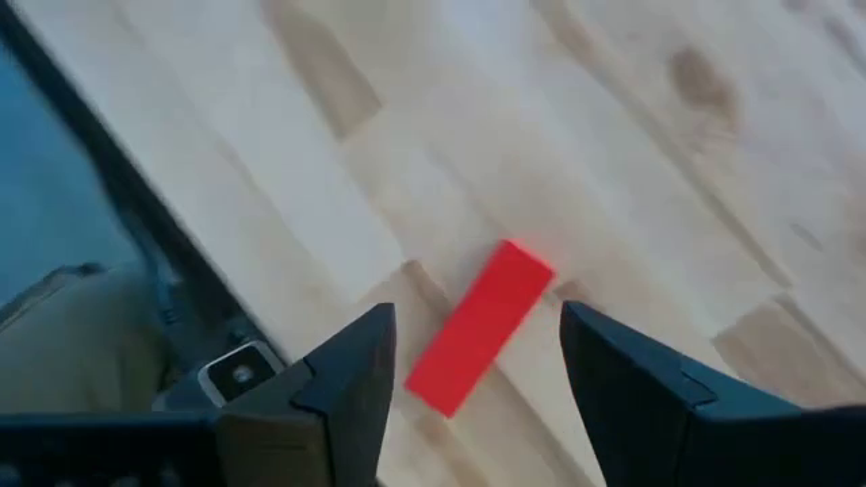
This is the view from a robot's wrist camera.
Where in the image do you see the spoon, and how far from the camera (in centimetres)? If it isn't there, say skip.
skip
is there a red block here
Yes
